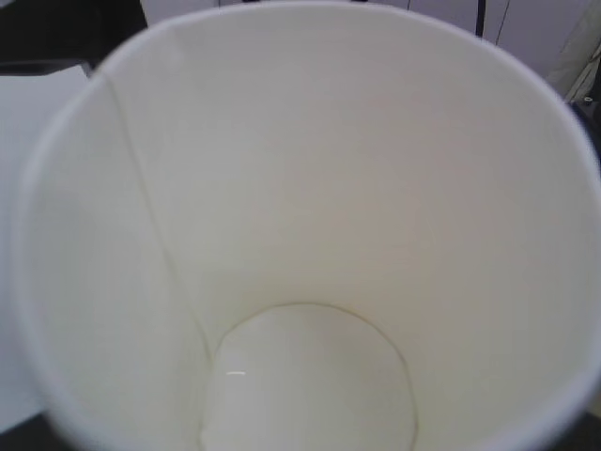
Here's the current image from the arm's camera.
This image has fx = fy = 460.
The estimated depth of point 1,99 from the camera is 417mm.
